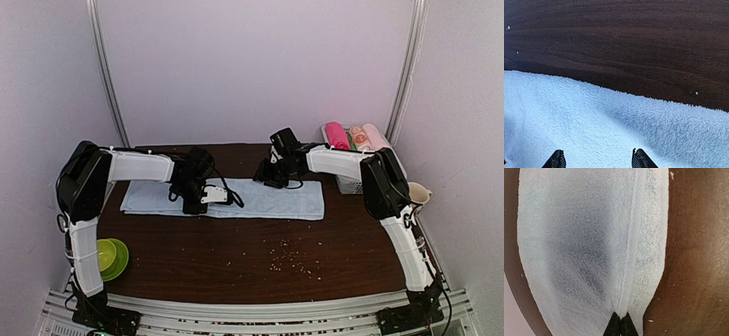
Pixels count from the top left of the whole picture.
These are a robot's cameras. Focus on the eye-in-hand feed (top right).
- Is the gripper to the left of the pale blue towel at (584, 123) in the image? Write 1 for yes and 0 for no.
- 0
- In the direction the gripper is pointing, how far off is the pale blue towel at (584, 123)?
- Around 0.041 metres forward.
